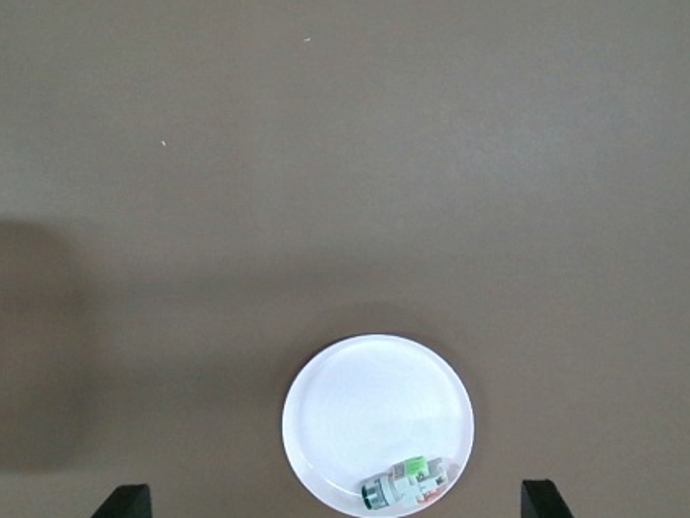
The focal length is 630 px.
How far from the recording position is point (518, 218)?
58.7 cm

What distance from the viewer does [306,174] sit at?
598 millimetres

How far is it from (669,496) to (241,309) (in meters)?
0.462

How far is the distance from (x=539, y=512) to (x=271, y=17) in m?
0.545

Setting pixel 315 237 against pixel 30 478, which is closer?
pixel 315 237

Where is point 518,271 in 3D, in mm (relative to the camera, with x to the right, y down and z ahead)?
(166, 12, 591)

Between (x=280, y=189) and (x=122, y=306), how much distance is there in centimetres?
19.3

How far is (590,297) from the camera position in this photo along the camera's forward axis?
58.9cm

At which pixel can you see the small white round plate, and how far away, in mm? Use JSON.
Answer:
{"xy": [343, 395], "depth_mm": 612}

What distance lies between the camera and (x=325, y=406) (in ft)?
2.016

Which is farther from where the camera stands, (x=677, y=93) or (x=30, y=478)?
(x=30, y=478)

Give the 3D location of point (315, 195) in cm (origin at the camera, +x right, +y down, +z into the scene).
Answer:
(-2.7, -6.0, 59.9)

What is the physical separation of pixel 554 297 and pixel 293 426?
0.920 ft

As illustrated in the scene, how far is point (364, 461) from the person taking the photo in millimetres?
617

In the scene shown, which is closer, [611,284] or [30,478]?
[611,284]

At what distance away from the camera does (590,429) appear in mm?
600

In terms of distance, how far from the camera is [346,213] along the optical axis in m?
0.598

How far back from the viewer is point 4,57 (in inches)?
23.95
